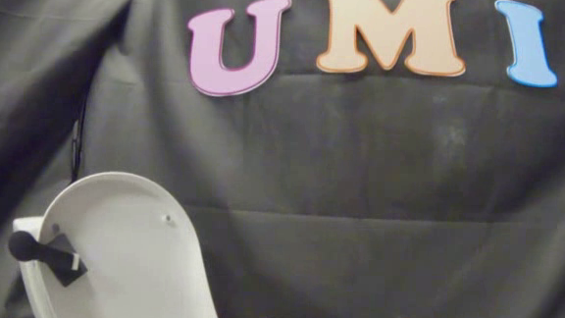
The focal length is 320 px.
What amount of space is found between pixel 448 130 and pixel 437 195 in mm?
169

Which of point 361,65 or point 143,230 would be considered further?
point 361,65

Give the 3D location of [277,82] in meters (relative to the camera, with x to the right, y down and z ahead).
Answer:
(-0.018, -0.203, 0.732)

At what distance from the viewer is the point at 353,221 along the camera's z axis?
0.672 metres

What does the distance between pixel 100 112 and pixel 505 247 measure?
1.153 meters

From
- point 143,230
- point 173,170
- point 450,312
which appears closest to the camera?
point 143,230

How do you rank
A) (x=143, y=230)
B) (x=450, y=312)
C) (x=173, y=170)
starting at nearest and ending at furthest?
(x=143, y=230), (x=450, y=312), (x=173, y=170)

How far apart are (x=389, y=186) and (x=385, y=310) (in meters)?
0.334

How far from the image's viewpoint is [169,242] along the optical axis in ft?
1.819

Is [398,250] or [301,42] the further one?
[301,42]

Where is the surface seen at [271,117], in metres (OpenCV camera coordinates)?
(-0.028, -0.110, 0.734)

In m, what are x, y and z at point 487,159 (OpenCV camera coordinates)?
(0.445, -0.012, 0.607)

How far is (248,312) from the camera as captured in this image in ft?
2.327

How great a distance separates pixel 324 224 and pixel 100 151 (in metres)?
0.666

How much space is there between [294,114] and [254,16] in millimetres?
326

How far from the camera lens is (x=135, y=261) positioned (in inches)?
19.13

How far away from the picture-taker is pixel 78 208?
16.17 inches

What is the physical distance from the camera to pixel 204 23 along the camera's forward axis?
2.629 feet

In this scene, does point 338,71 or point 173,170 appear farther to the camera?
point 173,170

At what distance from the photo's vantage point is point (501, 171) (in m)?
0.598

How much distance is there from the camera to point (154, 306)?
18.97 inches

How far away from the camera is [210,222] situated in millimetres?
752

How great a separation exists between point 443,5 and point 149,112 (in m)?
0.809
